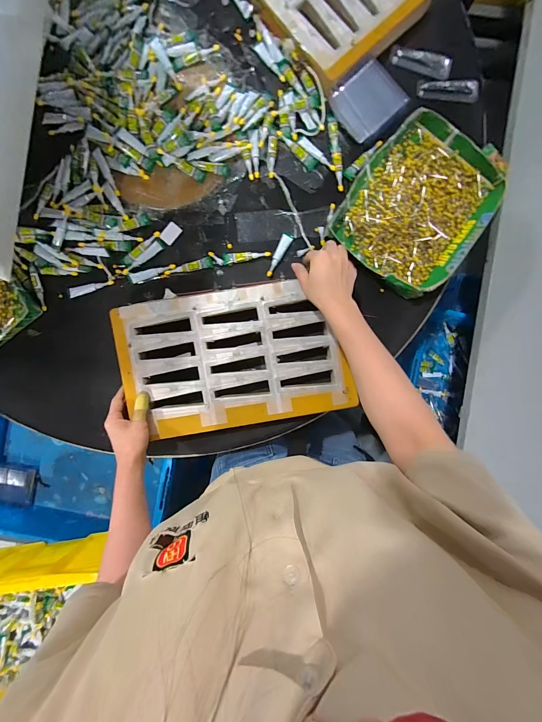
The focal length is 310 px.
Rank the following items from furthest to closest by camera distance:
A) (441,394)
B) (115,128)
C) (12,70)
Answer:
(441,394), (115,128), (12,70)

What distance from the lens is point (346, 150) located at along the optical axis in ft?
1.786

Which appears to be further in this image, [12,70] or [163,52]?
[163,52]

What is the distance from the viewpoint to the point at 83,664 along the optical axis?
0.578ft

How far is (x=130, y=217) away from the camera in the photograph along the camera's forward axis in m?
0.538

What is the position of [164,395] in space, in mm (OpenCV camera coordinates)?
(-178, 57, 512)

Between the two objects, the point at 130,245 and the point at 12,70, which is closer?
the point at 12,70

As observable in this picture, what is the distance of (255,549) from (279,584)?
1.11 inches

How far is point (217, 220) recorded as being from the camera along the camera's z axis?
0.550m

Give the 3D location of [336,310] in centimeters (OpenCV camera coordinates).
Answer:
(9.0, -6.9, 41.9)

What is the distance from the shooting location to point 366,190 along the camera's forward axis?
54.0 centimetres

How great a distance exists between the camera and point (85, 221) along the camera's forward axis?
533 mm

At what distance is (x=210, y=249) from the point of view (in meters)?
0.547

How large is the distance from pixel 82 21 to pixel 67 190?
291mm

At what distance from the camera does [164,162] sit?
531 millimetres

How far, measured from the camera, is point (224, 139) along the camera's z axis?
20.86 inches

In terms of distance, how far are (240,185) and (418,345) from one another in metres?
0.528

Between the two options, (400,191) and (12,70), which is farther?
(400,191)

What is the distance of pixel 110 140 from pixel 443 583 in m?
0.717

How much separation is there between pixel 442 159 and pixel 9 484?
1.251 m

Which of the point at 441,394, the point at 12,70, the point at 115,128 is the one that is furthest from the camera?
the point at 441,394

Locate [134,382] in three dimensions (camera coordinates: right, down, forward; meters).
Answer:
(-0.228, 0.036, 0.510)

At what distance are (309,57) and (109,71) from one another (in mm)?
341
